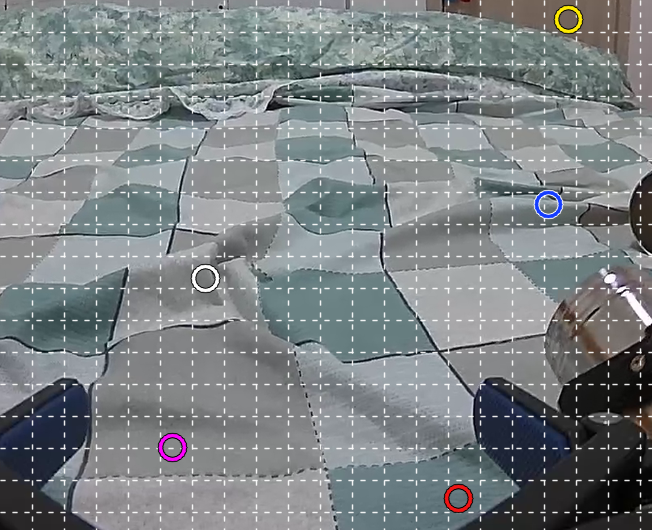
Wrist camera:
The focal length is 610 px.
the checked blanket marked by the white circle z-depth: 36.1 centimetres
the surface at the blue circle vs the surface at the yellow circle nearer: The surface at the blue circle
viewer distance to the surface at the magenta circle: 24.1 centimetres
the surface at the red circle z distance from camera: 22.1 centimetres
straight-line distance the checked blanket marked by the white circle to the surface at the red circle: 20.5 centimetres
